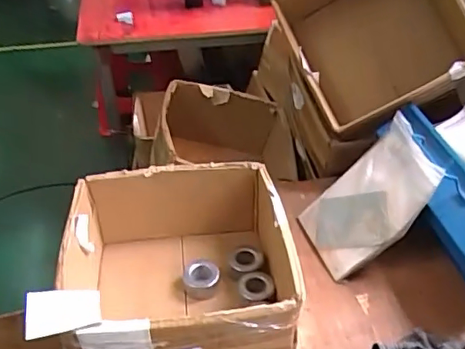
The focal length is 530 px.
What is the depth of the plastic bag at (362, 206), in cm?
97.8
